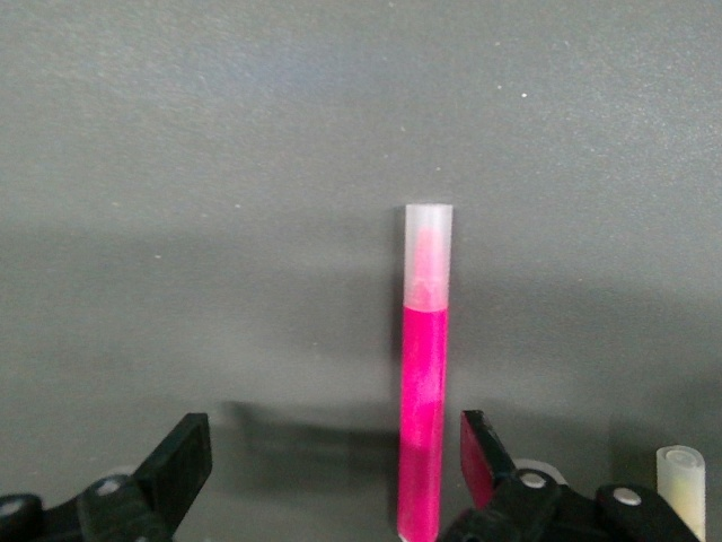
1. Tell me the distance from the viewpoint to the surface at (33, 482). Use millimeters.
169
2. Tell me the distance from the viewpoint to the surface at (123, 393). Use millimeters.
163
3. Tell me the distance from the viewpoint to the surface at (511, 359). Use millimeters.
164
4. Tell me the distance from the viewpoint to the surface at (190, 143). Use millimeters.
146
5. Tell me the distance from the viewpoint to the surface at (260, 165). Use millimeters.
148
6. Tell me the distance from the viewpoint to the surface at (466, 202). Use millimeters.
152
